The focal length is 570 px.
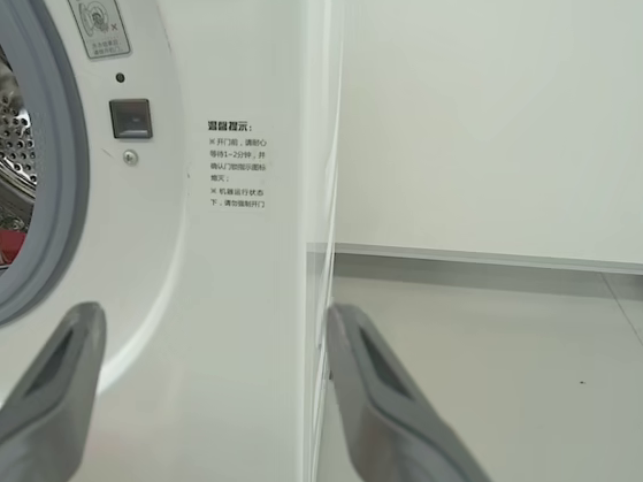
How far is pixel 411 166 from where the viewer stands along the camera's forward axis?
2.892 ft

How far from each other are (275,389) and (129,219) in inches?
5.23

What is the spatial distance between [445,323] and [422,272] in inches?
5.85

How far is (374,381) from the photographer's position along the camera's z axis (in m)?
0.088

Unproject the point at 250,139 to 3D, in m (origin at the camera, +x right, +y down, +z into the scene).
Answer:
(-0.034, -0.047, 0.267)

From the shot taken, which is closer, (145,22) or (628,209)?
(145,22)

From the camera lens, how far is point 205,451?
37.0 centimetres

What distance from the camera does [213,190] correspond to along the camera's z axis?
0.280 meters

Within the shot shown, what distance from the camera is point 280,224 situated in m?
0.287

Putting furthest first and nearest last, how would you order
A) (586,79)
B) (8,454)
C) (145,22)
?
(586,79)
(145,22)
(8,454)

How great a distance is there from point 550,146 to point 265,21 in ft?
2.267

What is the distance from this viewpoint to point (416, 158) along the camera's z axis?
2.863 feet

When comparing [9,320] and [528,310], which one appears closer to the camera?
[9,320]

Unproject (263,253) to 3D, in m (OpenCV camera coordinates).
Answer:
(-0.030, 0.006, 0.296)

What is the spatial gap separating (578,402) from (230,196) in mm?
665

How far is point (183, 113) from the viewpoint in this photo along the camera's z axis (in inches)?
10.75

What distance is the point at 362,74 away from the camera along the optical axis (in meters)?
0.813
